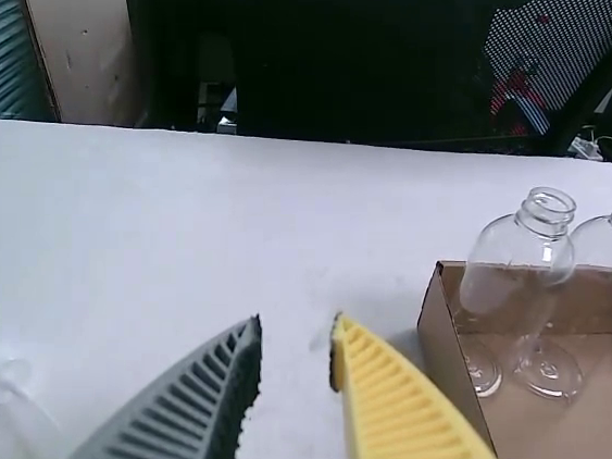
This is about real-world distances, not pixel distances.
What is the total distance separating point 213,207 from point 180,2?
138.7 cm

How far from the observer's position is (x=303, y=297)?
30.8cm

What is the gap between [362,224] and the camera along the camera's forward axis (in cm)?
37.1

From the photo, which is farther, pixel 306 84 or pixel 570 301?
pixel 306 84

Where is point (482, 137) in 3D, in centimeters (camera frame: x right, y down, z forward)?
(22.9, -12.0, 64.7)

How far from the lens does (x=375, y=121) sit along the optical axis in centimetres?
62.9

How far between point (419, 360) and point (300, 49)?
40.8 centimetres

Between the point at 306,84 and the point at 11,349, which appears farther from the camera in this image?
the point at 306,84

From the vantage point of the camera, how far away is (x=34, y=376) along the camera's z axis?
0.250 meters

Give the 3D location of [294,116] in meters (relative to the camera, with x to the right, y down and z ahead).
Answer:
(-0.016, -0.146, 0.638)

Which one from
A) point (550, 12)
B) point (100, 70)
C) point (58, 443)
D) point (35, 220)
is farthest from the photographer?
point (100, 70)

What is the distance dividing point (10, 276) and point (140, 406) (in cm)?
25.8

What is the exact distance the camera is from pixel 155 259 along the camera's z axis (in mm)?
323

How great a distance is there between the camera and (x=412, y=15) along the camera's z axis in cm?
51.8

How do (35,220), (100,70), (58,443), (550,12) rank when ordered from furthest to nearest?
(100,70), (550,12), (35,220), (58,443)

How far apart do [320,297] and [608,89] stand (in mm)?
493

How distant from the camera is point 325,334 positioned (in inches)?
11.26

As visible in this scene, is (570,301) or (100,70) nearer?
(570,301)

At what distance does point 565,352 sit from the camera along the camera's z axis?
277mm

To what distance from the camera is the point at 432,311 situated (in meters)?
0.271

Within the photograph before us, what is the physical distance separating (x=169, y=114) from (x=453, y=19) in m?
1.194

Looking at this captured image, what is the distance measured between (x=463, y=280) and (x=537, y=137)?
0.480 m

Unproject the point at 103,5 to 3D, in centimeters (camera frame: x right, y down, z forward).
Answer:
(-43.9, -48.5, 106.6)
